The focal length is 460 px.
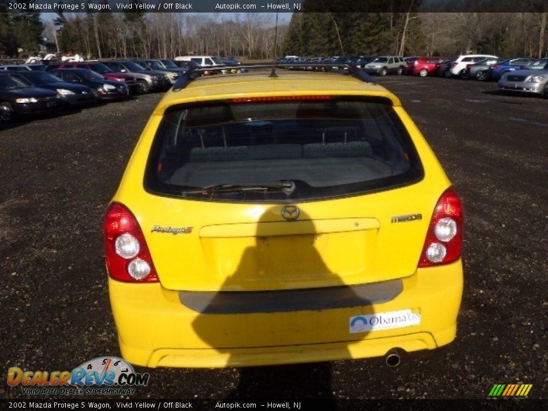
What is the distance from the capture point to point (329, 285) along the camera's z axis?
2266 mm

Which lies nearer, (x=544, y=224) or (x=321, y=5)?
(x=544, y=224)

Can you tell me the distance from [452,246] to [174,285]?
4.72ft

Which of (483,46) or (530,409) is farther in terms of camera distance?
(483,46)

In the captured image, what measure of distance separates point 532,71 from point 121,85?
59.7 ft

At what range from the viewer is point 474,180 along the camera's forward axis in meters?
6.80

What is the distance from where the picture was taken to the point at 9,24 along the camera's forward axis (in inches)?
2904

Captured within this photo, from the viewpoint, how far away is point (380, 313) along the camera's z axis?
222cm

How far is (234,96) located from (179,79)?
851mm

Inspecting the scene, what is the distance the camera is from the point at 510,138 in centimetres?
1014

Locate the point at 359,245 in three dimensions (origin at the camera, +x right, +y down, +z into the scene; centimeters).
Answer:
(42, 20, 225)

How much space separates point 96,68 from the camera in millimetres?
23328

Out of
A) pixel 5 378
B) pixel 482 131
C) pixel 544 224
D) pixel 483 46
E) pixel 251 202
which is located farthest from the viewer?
pixel 483 46

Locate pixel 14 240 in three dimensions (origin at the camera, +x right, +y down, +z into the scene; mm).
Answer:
(-2741, 371, 4828)

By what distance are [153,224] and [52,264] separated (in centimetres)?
257

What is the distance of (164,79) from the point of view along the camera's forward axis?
25297mm

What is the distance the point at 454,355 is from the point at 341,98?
1753mm

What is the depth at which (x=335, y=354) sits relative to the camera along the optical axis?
2.26 meters

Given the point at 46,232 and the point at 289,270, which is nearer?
the point at 289,270

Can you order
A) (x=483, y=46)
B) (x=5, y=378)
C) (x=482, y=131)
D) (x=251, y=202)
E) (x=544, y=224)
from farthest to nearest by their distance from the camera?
1. (x=483, y=46)
2. (x=482, y=131)
3. (x=544, y=224)
4. (x=5, y=378)
5. (x=251, y=202)

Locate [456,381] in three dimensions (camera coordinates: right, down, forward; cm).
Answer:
(106, 102, 266)

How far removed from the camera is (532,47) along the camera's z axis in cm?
5338

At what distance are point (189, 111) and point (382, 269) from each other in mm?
1357
